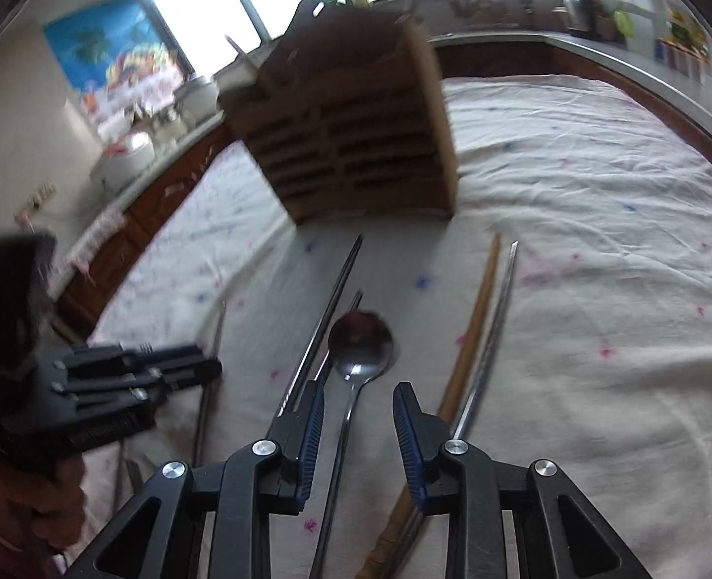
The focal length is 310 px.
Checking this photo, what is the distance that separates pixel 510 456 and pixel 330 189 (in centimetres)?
20.8

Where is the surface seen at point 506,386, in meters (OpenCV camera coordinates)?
(0.067, 0.042, 0.118)

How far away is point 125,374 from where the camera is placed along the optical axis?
151 mm

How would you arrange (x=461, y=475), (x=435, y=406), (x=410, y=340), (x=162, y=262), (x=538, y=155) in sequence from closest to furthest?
(x=461, y=475) → (x=435, y=406) → (x=410, y=340) → (x=538, y=155) → (x=162, y=262)

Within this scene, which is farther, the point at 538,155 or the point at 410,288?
the point at 538,155

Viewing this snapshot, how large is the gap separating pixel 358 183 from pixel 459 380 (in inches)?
5.96

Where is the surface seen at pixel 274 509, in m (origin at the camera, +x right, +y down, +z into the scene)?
(-0.022, 0.058, 0.063)

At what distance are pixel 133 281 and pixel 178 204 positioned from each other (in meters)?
0.849

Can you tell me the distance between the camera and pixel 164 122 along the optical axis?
1155mm

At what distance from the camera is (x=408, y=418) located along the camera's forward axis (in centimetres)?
9.1

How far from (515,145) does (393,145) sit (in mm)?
149

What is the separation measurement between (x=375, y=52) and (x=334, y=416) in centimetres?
19.6

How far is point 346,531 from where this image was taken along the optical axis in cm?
9.9

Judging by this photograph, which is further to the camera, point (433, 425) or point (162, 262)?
point (162, 262)

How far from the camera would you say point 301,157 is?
0.680 ft

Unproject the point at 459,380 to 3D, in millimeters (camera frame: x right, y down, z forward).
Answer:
(47, 41, 127)

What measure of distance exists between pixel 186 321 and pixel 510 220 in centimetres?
26.4

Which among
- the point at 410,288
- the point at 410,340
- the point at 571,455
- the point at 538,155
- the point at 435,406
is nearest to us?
the point at 571,455

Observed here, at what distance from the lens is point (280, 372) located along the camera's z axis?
0.166 m

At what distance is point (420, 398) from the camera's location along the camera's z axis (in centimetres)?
13.0

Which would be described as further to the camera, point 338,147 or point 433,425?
point 338,147

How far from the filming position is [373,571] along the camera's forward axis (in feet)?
0.267

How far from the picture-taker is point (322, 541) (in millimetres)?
98
